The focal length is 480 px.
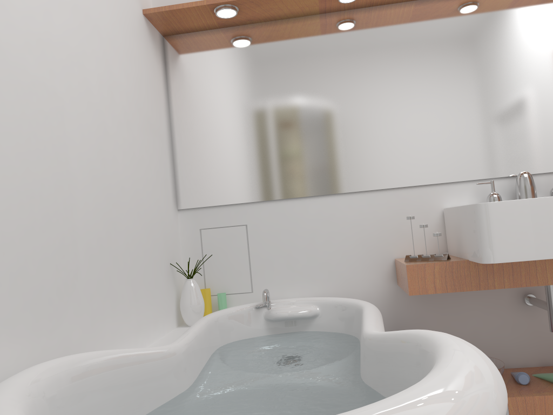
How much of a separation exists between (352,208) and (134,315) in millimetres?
1108

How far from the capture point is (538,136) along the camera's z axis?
7.23 ft

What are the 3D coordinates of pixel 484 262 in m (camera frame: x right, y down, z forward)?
(0.75, 0.20, 1.72)

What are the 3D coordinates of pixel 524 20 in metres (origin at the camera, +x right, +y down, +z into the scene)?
(1.15, -0.87, 2.23)

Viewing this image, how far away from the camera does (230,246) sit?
2.36 meters

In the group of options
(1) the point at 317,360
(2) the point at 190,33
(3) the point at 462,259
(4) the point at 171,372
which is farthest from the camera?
(2) the point at 190,33

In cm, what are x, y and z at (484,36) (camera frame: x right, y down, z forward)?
(98, -80, 225)

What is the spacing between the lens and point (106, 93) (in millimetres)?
1724

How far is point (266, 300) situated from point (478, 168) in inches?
45.5

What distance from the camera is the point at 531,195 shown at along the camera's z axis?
209 centimetres

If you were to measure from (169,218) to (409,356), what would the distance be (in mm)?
1445

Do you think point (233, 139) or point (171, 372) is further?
point (233, 139)

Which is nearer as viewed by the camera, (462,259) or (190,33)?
(462,259)

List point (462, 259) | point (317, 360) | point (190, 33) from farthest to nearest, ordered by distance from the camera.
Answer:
1. point (190, 33)
2. point (462, 259)
3. point (317, 360)

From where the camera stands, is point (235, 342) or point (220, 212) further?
point (220, 212)

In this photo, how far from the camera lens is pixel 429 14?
2.28 meters

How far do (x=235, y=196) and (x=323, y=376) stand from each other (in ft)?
3.65

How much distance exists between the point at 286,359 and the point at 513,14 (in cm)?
187

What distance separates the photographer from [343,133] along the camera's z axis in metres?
2.31

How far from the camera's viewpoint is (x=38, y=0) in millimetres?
1355

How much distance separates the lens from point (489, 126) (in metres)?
2.23

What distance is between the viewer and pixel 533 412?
184cm

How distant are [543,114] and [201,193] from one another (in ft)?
5.42
